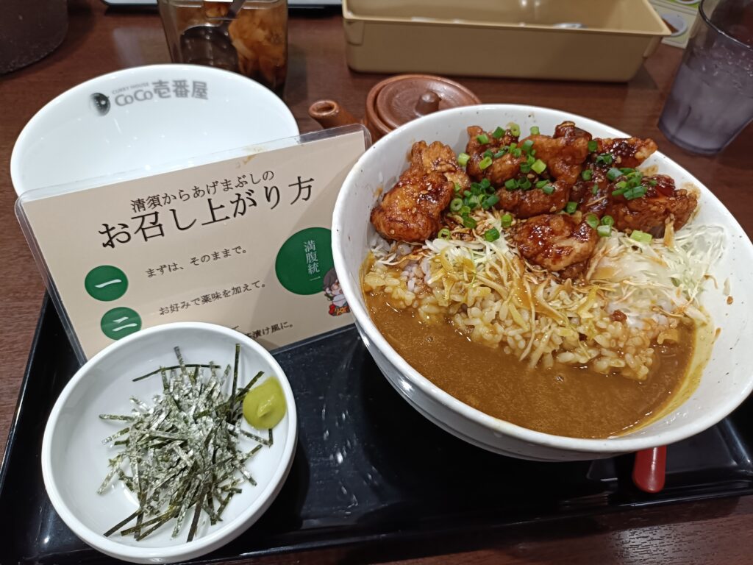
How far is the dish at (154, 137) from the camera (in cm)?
32.1
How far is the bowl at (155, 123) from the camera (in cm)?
32.1
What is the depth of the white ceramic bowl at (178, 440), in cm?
25.1
